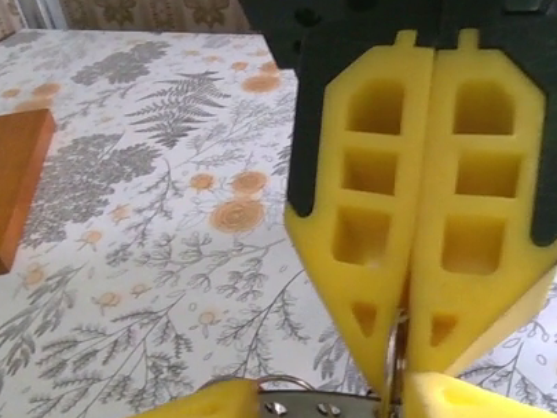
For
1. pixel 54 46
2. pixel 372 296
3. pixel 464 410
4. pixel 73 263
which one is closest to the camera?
pixel 464 410

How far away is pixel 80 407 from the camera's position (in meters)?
0.29

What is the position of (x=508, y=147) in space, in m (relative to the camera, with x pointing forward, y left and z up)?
(0.088, -0.039, 0.010)

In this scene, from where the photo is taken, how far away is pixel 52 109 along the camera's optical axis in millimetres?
569

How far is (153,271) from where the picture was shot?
1.188ft

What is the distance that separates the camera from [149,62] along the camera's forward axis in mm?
642

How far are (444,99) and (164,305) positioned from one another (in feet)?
0.90

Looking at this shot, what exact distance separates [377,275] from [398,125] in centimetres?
3.0

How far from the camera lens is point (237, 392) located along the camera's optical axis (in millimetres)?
85

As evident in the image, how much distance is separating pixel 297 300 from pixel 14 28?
0.68 meters

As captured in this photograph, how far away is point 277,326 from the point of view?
314mm

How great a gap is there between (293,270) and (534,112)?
10.59 inches

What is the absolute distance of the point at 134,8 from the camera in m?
0.78

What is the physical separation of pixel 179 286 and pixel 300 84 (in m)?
0.26

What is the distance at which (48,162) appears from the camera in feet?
1.59

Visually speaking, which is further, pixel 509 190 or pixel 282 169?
pixel 282 169

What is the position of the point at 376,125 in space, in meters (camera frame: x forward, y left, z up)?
(0.105, -0.019, 0.017)

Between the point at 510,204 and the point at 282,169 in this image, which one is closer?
the point at 510,204

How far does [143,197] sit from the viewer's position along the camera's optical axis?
430 millimetres

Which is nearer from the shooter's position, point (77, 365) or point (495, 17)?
point (495, 17)

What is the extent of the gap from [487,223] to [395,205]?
0.053ft

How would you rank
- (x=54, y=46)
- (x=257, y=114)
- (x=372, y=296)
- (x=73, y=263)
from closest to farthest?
(x=372, y=296) < (x=73, y=263) < (x=257, y=114) < (x=54, y=46)

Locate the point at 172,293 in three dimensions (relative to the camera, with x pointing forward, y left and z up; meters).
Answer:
(0.345, 0.066, -0.053)
